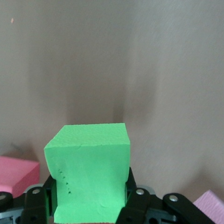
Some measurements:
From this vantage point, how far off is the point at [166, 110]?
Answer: It's 204 mm away.
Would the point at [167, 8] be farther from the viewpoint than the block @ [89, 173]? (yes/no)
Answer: yes
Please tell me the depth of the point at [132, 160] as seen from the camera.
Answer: Approximately 216 mm.
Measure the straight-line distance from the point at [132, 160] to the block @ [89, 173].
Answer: Approximately 102 mm.
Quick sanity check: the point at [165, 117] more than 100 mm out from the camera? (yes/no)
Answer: yes
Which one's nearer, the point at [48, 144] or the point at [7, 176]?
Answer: The closer one is the point at [48, 144].
